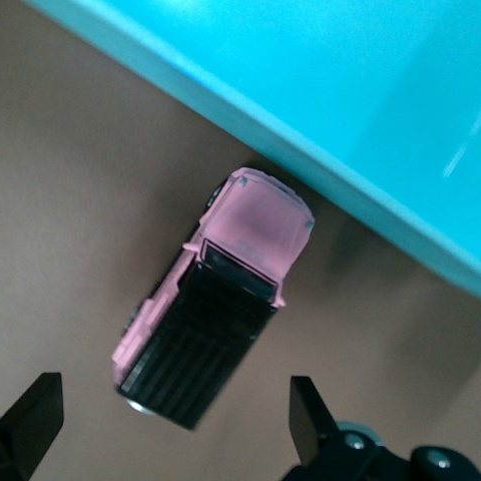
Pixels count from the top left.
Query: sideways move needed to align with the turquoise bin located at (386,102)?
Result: 10.9 cm right.
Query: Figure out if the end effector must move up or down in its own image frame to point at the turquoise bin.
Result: Up.
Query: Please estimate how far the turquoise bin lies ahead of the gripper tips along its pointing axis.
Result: 5.8 cm.
